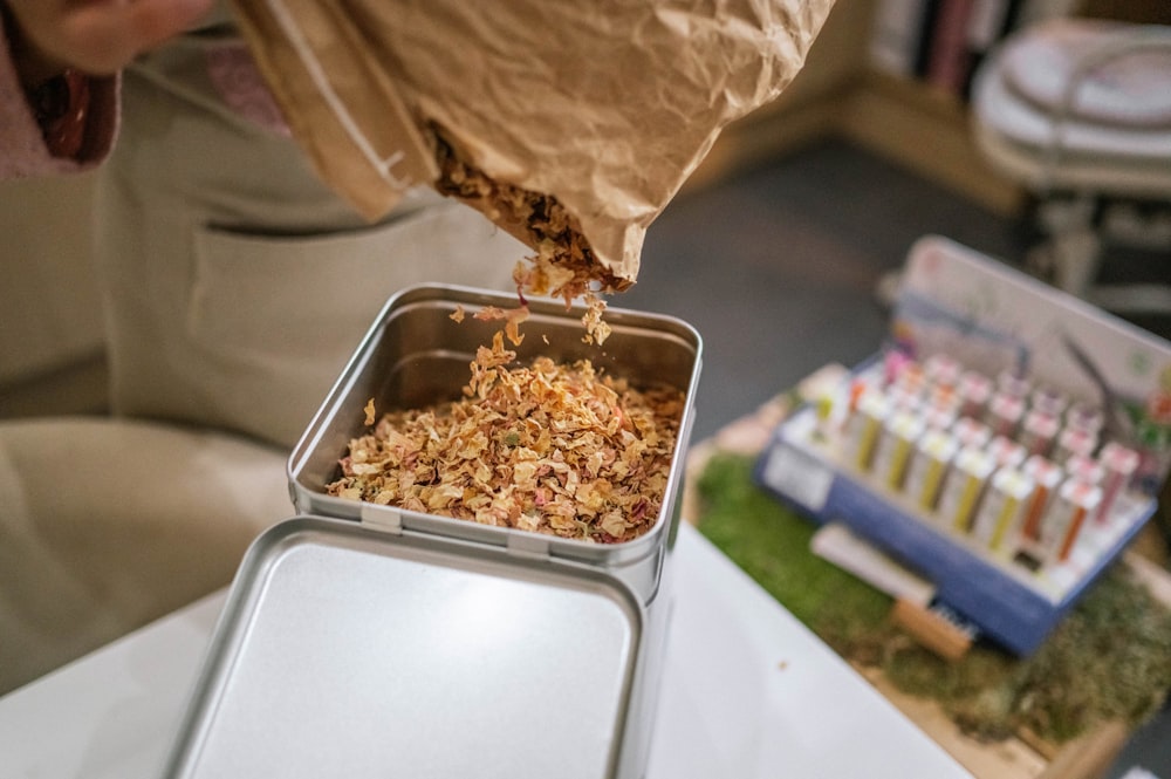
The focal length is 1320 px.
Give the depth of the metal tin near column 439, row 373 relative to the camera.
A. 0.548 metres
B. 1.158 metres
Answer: A
